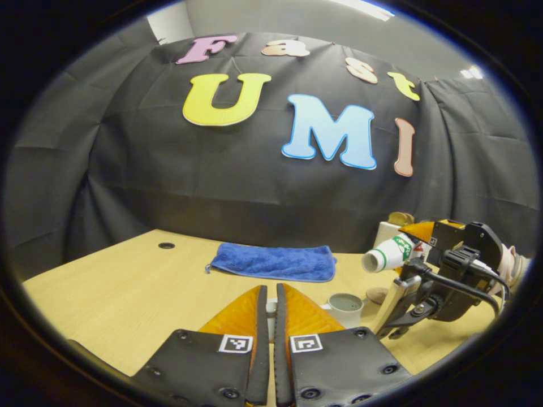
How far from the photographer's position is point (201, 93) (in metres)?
0.55

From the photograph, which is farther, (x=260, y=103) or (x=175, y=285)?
(x=260, y=103)

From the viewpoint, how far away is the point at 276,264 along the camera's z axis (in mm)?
448

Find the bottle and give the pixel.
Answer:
(388,253)

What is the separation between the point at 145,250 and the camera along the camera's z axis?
418 millimetres

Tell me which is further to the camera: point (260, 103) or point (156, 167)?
point (260, 103)

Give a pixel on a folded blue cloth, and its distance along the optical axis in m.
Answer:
[274, 262], 0.455 m

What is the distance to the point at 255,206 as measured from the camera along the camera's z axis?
0.62m

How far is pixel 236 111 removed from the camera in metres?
0.57

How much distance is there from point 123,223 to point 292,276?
692 millimetres

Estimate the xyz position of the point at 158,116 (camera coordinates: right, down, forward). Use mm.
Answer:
(-448, -398, 528)

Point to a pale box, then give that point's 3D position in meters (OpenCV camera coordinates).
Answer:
[387,229], at (0.429, 0.106, 0.556)

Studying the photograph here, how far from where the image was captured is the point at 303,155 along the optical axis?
2.041 ft

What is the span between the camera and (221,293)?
307mm

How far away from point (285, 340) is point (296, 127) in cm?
69.8

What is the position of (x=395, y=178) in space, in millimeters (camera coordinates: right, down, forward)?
(541, -123, 636)

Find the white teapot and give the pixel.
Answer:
[347,308]

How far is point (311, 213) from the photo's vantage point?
2.058 feet

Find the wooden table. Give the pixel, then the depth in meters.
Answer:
(133,293), 0.216 meters

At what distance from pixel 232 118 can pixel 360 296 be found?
73.1cm

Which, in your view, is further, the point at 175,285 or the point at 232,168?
the point at 232,168

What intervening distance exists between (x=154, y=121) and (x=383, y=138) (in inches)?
38.15
